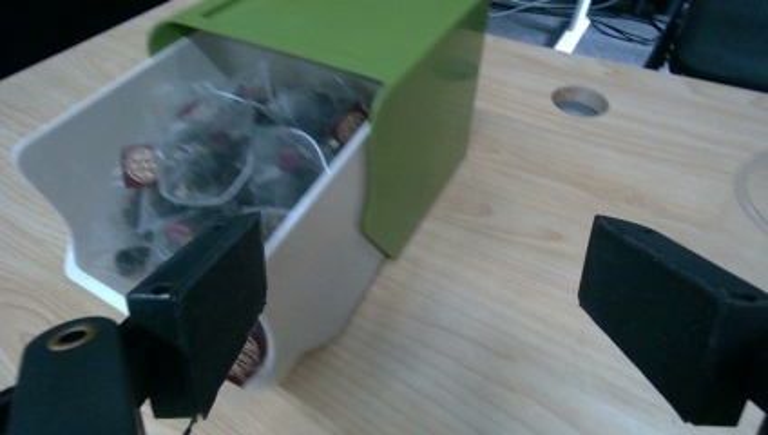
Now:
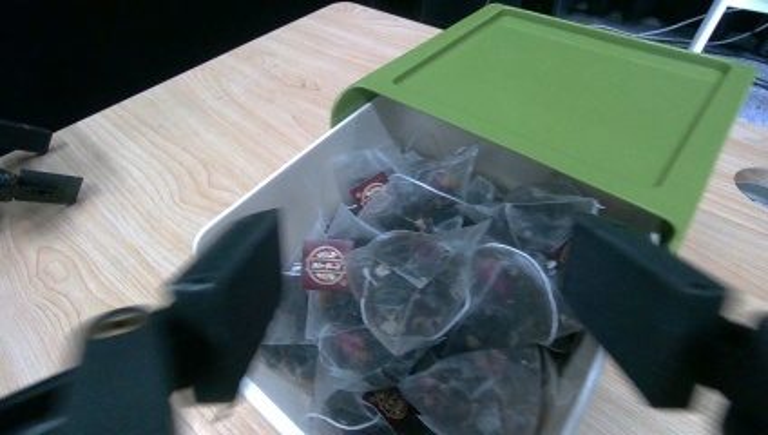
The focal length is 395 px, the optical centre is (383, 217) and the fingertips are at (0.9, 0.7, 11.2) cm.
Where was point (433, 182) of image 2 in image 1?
[236, 92]
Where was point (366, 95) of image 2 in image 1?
[182, 30]
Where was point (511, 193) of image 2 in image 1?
[298, 92]
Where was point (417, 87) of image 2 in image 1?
[224, 18]
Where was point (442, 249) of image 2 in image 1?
[231, 134]
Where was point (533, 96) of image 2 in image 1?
[320, 17]
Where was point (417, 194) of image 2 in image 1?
[225, 104]
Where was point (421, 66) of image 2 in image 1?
[232, 2]
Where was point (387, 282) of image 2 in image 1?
[183, 162]
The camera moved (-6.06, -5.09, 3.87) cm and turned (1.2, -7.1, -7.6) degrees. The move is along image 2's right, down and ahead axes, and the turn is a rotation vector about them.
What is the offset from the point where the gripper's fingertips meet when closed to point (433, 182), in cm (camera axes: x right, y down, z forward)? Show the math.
In image 1: (236, 92)
Lens distortion: small
Corrected for the turn = (236, 92) rotated by (-1.2, 7.1, 7.6) degrees = (306, 91)
Parallax in x = 306 - 433 = -127 px
Pixels from centre = 306 - 383 = -77 px
Depth = (focal length * move right - pixels from centre * move ahead) / parallax = (395 * (-6.06) - (-77) * 3.87) / (-127) = (-2393.7 - (-297.99)) / (-127) = -2095.71 / (-127) = 16.5 cm
Right of the camera = (x - centre x) * depth / focal length = (433 - 383) * 16.5 / 395 = 2.1 cm
Down from the camera = (y - centre y) * depth / focal length = (182 - 217) * 16.5 / 395 = -1.5 cm
Offset = (right, down, depth) - fingertips = (2.1, -1.5, 16.5) - (0.9, 0.7, 11.2) = (1.2, -2.2, 5.3) cm
Between the fingers? no
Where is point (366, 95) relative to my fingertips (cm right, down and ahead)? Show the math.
In image 1: (182, 30)
Lens distortion: small
Corrected for the turn = (182, 30) rotated by (-1.2, 7.1, 7.6) degrees = (266, 28)
Parallax in x = 266 - 366 = -100 px
Pixels from centre = 266 - 383 = -117 px
Depth = (focal length * move right - pixels from centre * move ahead) / parallax = (395 * (-6.06) - (-117) * 3.87) / (-100) = (-2393.7 - (-452.79)) / (-100) = -1940.91 / (-100) = 19.4 cm
Right of the camera = (x - centre x) * depth / focal length = (366 - 383) * 19.4 / 395 = -0.8 cm
Down from the camera = (y - centre y) * depth / focal length = (95 - 217) * 19.4 / 395 = -6.0 cm
Offset = (right, down, depth) - fingertips = (-0.8, -6.0, 19.4) - (0.9, 0.7, 11.2) = (-1.7, -6.7, 8.2) cm
Between the fingers? no
